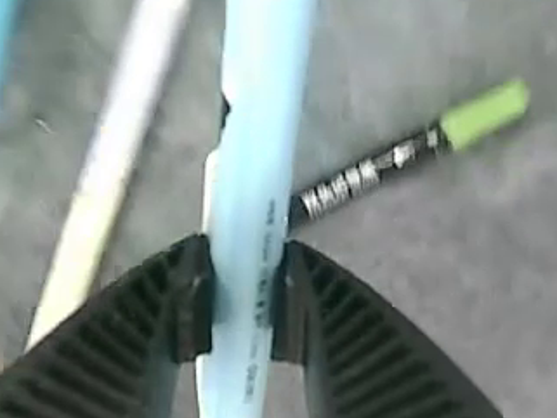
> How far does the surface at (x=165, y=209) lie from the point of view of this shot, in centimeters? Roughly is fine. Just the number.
25
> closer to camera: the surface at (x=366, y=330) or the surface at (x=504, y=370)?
surface at (x=366, y=330)
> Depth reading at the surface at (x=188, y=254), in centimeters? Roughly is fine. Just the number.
13
